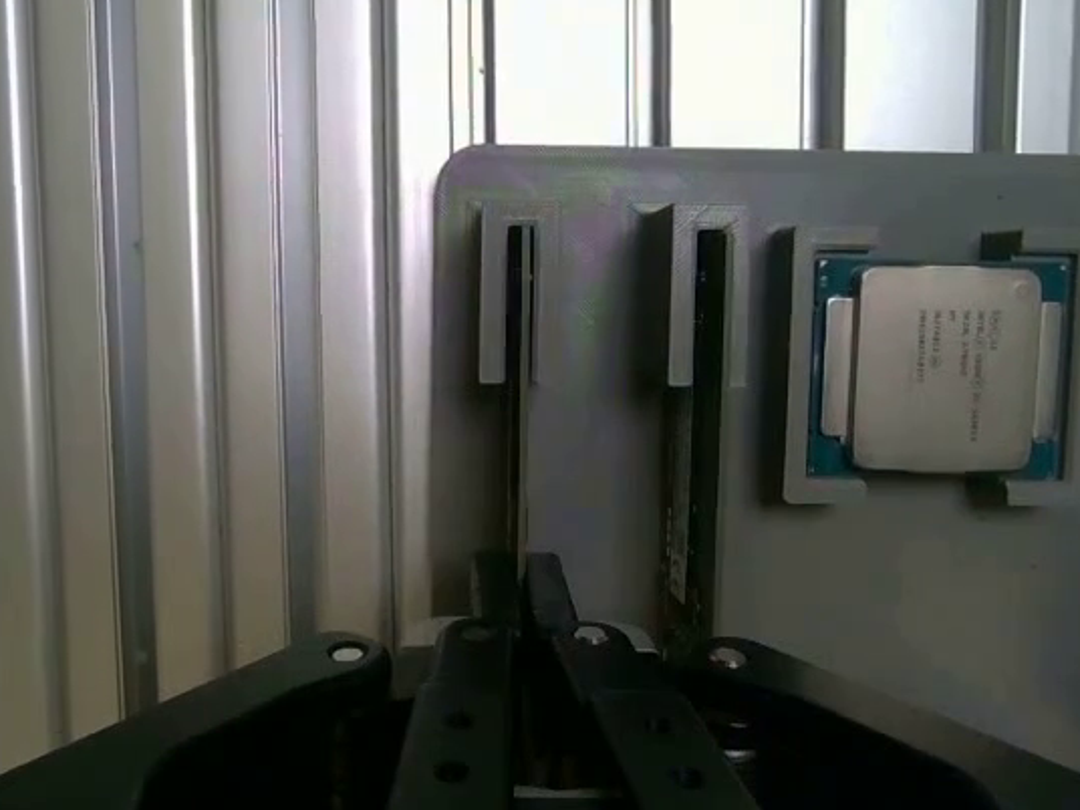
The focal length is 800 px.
> If the ram at pixel (512, 367) were knocked directly away from the processor at pixel (927, 367), would it slide toward the right or left edge of the picture? Format: JSON
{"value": "left"}
> Horizontally in the camera view, the space between the ram at pixel (512, 367) and the processor at pixel (927, 367) lies on which side of the ram at pixel (512, 367), right or left? Format: JSON
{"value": "right"}
